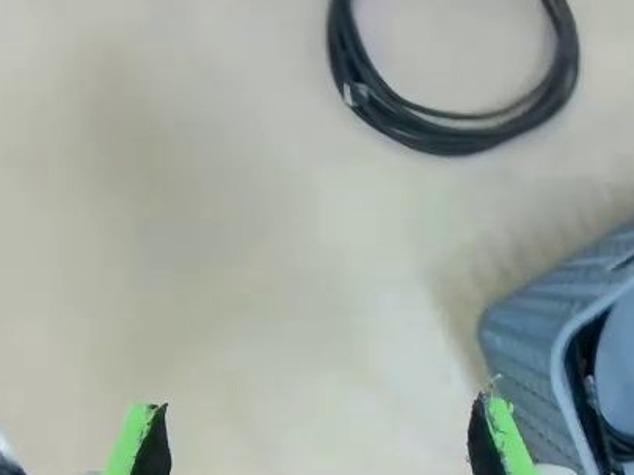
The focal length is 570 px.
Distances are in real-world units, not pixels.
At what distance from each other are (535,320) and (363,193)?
12.9cm

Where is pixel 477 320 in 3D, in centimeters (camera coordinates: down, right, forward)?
(5.2, 10.1, 34.3)

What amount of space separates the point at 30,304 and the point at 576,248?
355mm

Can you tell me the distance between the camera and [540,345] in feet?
0.774

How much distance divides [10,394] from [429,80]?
1.105 feet

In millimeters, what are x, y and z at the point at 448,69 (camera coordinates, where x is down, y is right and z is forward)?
(-107, 83, 344)

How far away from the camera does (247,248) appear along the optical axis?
335 mm

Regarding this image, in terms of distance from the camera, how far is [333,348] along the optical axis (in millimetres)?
337

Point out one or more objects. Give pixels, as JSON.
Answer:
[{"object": "plain ring", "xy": [451, 145]}]

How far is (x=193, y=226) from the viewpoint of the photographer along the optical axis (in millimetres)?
333

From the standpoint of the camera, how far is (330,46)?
0.336m

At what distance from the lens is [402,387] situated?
13.37 inches

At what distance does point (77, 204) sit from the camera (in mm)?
329

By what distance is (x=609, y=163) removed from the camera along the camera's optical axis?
13.82 inches

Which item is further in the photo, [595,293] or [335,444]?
[335,444]

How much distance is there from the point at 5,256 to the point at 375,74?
25.7 centimetres

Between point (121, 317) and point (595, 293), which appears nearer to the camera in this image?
point (595, 293)
